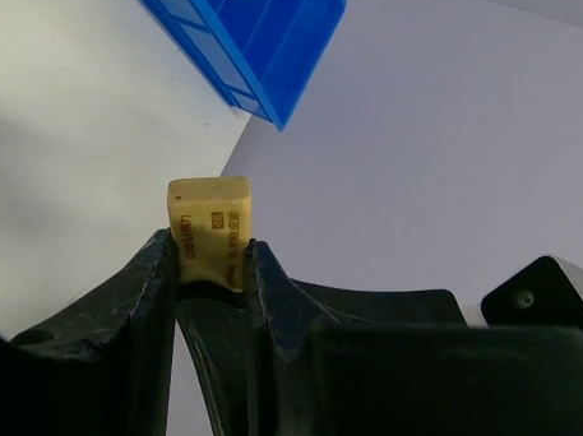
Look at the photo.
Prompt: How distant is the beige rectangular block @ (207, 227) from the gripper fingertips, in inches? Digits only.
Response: 0.6

